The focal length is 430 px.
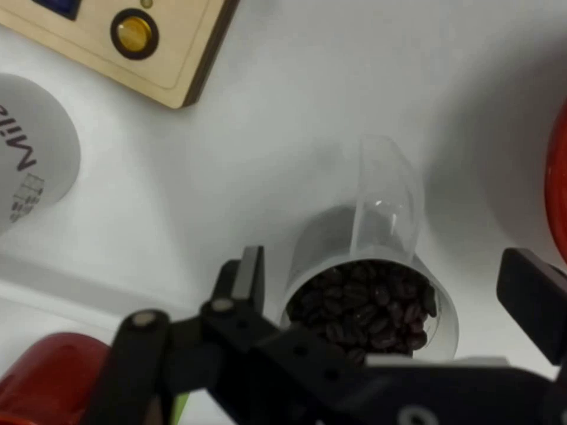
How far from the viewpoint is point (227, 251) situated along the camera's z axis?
0.275 metres

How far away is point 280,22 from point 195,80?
2.20 inches

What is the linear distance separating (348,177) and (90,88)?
155 millimetres

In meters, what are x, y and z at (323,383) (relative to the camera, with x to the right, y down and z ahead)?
(0.008, 0.033, 0.083)

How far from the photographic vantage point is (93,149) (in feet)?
0.852

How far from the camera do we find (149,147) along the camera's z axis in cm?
25.7

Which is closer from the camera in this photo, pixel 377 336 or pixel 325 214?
pixel 377 336

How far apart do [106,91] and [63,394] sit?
0.184m

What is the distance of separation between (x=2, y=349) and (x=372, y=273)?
0.269m

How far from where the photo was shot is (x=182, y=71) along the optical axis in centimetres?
21.1

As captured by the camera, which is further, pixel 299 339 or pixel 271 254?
pixel 271 254

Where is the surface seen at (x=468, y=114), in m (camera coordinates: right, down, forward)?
(0.102, -0.054, 0.237)

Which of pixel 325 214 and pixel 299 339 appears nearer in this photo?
pixel 299 339

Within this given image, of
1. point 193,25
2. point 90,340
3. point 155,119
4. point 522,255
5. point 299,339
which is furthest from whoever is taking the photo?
point 90,340

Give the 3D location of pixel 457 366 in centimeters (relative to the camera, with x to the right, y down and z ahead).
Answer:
(3.9, 3.4, 9.5)

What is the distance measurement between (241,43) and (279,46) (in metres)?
0.021

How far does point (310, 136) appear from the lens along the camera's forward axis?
247 millimetres

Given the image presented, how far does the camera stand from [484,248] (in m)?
0.262

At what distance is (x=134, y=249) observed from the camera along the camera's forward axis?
0.916ft

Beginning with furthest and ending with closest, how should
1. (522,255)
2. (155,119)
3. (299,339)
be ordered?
(155,119)
(522,255)
(299,339)

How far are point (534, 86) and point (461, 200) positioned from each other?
72mm

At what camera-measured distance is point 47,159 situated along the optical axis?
9.25 inches

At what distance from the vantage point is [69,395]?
271mm
